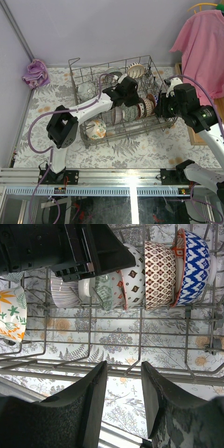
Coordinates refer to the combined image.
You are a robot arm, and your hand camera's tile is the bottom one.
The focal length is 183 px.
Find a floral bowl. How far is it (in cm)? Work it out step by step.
Position in the image: (6, 312)
Opposite edges: (6, 289), (6, 339)
Span in pixels = 339 − 289 = 50 px
True span ≈ 9.7 cm
Depth = focal length × true span / span in pixels = 183 × 9.7 / 50 = 35.5 cm
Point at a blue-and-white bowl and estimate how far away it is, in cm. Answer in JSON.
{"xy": [193, 266], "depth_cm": 23.8}
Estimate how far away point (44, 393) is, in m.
0.454
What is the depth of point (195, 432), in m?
0.042
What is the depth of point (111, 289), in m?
0.286
